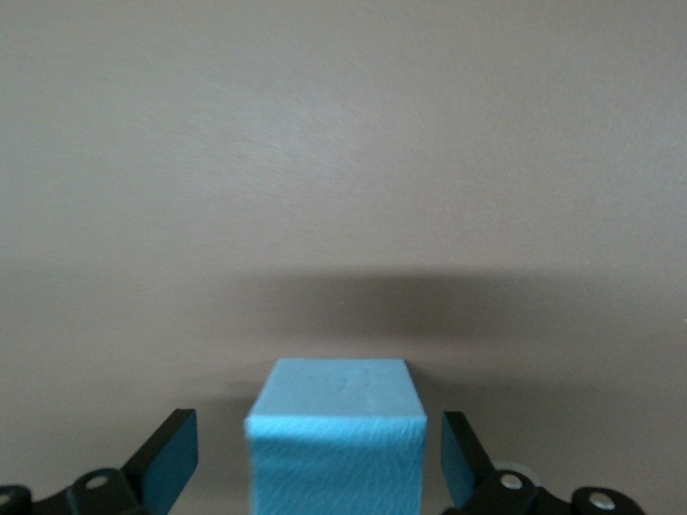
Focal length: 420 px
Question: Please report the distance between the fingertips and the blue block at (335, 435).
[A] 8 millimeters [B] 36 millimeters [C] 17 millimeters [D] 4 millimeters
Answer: B

